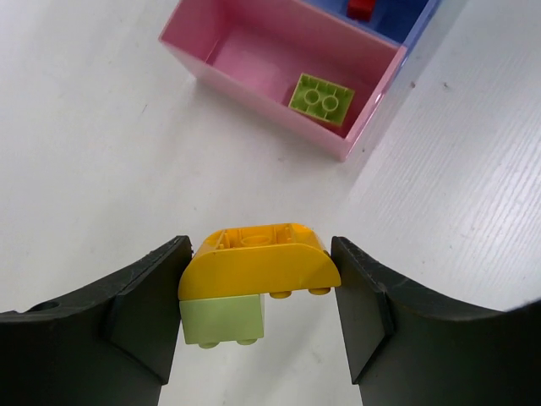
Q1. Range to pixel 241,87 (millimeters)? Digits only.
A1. 242

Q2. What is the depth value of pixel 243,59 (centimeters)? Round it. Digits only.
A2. 31

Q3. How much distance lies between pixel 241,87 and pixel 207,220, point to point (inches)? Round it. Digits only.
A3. 5

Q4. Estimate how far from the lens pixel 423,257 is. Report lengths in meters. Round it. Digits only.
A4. 0.28

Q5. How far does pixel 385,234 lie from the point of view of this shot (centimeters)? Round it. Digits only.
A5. 28

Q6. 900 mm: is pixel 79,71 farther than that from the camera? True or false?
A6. False.

